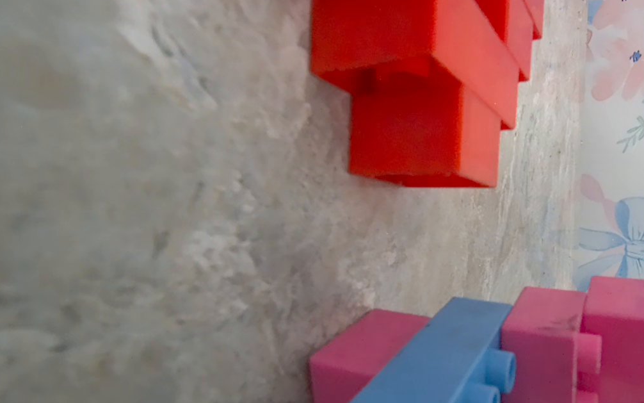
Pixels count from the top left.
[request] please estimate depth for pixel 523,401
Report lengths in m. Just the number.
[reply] 0.099
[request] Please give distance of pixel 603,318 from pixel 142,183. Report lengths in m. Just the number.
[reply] 0.106
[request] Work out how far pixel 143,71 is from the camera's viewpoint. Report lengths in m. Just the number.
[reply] 0.072
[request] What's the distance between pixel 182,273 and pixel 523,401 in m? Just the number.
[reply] 0.085
